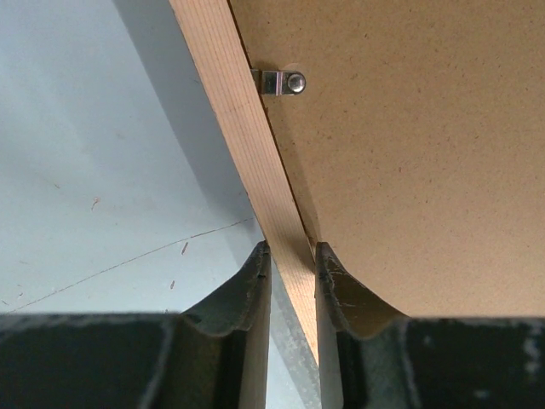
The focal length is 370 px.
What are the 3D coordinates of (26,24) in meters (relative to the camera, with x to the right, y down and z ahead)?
(-0.073, -0.054, 0.114)

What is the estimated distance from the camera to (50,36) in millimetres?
116

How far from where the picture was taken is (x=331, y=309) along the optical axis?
0.262ft

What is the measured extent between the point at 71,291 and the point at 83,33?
0.327 ft

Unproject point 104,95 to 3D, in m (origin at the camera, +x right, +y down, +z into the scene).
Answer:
(-0.056, -0.036, 0.125)

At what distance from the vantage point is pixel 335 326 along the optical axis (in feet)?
0.222

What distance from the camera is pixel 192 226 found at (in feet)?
0.498

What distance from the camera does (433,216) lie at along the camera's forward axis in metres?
0.159

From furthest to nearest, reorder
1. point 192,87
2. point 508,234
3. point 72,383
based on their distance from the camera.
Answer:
point 508,234 > point 192,87 > point 72,383

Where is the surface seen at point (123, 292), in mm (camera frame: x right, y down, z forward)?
(-63, 37, 160)

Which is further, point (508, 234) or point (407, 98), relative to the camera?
point (508, 234)

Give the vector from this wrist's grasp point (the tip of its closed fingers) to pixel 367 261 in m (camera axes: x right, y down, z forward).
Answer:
(0.034, 0.007, 0.016)

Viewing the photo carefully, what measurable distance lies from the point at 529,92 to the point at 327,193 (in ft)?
0.303

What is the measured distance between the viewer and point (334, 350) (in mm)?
63

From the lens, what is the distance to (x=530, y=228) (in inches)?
6.75

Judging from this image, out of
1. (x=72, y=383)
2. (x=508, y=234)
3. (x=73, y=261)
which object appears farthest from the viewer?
(x=508, y=234)

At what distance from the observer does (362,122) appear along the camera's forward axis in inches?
5.38

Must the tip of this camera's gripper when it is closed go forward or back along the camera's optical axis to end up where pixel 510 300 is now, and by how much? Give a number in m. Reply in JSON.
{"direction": "forward", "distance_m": 0.042}

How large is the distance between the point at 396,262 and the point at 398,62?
8.8 cm

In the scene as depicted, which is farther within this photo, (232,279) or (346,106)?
(346,106)

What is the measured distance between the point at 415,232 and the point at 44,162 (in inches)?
5.86

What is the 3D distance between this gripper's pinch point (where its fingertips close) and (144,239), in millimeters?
61

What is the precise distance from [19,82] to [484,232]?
19.4 cm

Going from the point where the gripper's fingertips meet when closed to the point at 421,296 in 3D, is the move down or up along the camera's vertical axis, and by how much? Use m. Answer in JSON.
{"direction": "down", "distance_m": 0.027}

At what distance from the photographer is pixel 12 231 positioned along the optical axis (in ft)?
0.461

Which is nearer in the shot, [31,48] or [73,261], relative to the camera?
[31,48]

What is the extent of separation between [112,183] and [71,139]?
2.0cm
